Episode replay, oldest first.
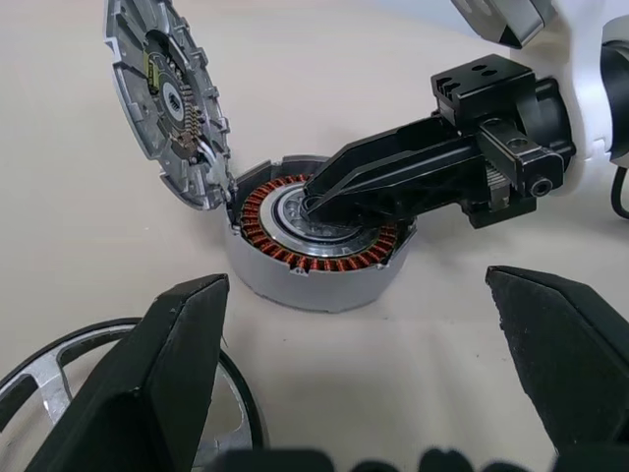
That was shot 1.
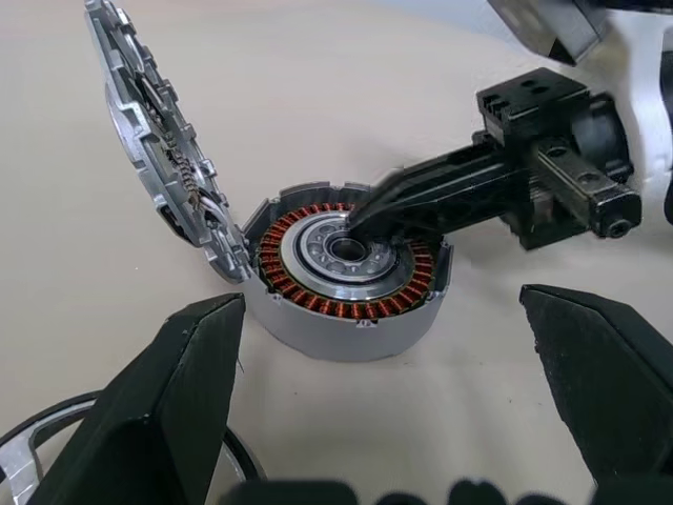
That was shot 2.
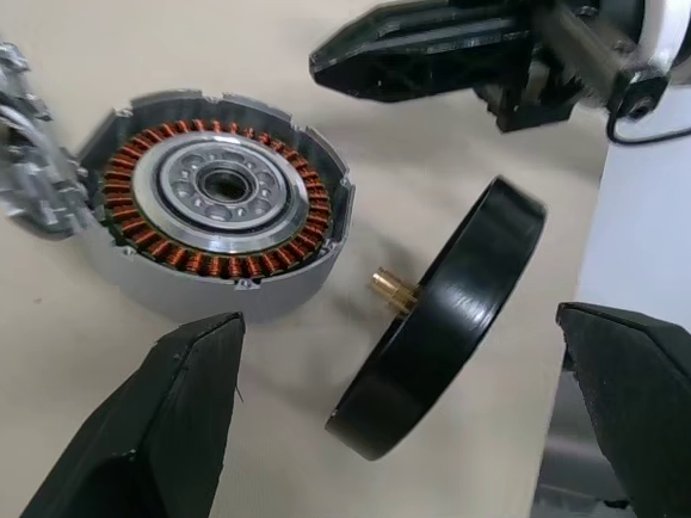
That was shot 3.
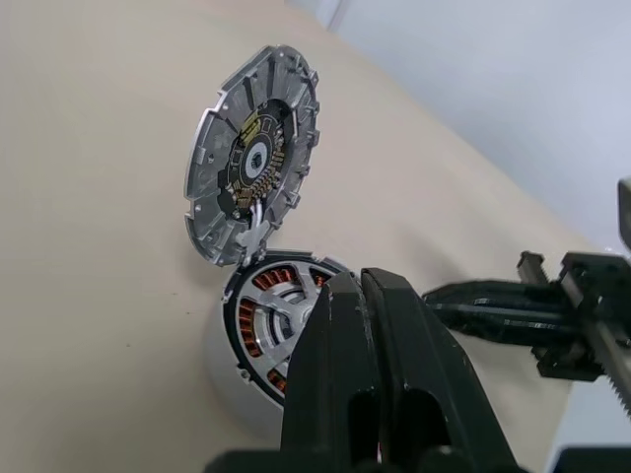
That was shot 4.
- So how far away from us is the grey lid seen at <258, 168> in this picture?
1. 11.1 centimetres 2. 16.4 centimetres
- 2
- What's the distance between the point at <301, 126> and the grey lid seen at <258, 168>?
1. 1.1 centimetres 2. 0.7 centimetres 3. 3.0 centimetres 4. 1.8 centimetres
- 3
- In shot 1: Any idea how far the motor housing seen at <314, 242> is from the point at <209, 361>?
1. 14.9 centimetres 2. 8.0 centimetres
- 2
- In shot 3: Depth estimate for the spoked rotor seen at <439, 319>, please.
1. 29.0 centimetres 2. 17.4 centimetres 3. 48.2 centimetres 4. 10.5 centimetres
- 4
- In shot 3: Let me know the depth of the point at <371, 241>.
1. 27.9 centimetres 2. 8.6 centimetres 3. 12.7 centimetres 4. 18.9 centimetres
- 4
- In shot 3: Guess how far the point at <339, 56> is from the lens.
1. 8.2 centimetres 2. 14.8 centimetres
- 2
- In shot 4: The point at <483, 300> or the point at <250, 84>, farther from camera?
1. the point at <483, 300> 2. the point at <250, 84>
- 1
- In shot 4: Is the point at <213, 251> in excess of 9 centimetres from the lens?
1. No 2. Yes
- 2
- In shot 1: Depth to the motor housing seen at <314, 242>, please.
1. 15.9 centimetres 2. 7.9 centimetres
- 1
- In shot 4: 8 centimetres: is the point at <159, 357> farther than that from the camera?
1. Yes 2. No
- 1
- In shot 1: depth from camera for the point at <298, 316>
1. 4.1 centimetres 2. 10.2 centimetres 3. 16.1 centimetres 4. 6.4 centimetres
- 3
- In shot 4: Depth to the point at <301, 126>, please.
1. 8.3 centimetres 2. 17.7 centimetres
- 2
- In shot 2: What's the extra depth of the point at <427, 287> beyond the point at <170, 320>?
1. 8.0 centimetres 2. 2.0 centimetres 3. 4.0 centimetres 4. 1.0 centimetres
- 1
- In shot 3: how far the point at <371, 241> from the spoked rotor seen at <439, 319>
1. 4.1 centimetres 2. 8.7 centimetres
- 2
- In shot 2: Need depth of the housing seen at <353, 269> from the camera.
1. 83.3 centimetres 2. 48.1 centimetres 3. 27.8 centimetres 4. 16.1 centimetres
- 4
